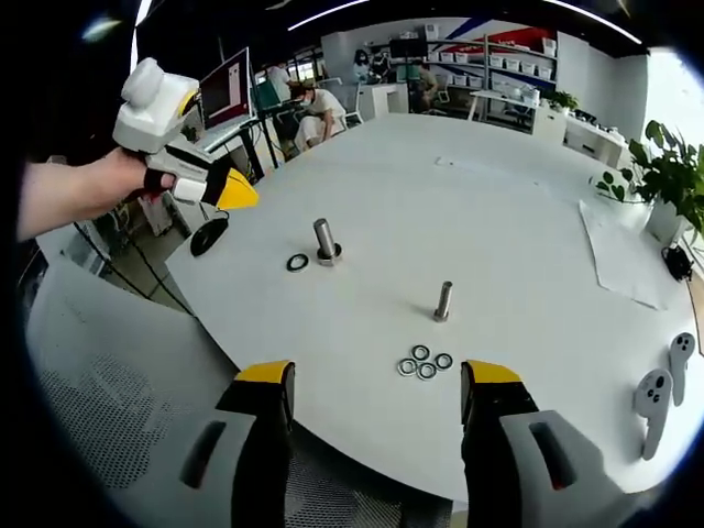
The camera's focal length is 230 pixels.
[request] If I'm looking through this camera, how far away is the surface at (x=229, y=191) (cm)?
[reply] Somewhere near 18.7 cm.
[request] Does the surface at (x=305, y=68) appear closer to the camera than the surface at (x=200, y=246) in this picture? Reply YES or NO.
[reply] NO
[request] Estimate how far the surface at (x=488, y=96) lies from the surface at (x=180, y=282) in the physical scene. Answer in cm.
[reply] My estimate is 314.8 cm.
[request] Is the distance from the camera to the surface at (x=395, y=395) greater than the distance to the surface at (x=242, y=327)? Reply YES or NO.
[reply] NO
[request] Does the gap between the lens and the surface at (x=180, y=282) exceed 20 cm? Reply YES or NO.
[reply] YES
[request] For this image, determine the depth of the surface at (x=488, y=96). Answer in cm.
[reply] Somewhere near 196.6 cm.
